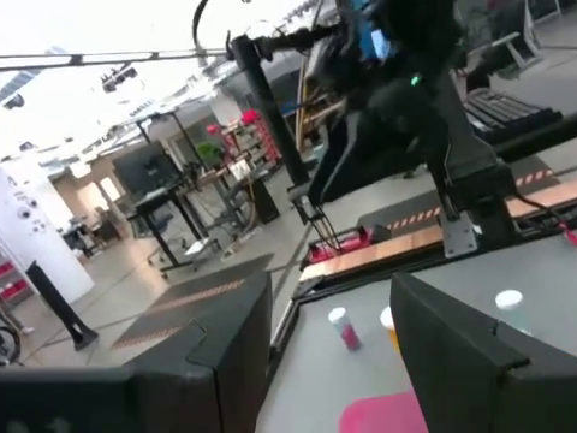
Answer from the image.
Tell me how much farther the gripper must advance to line up with the pink bin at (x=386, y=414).
A: 689mm B: 361mm C: 99mm D: 189mm
D
Shift the hand to face the pink bin: how much over and up or down?
A: right: 74mm / down: 246mm B: left: 74mm / down: 246mm C: left: 74mm / up: 246mm D: right: 74mm / up: 246mm
A
